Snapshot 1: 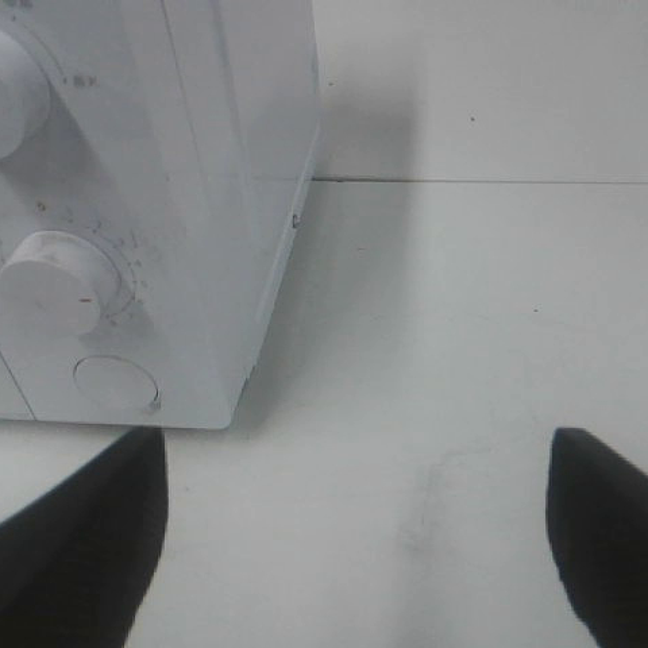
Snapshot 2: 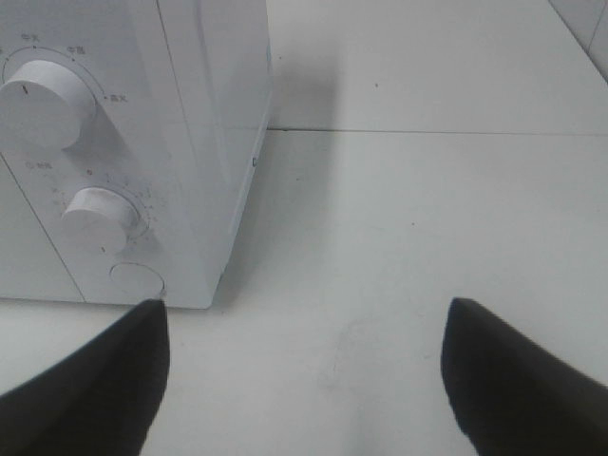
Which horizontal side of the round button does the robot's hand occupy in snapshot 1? right
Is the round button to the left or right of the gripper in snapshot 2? left
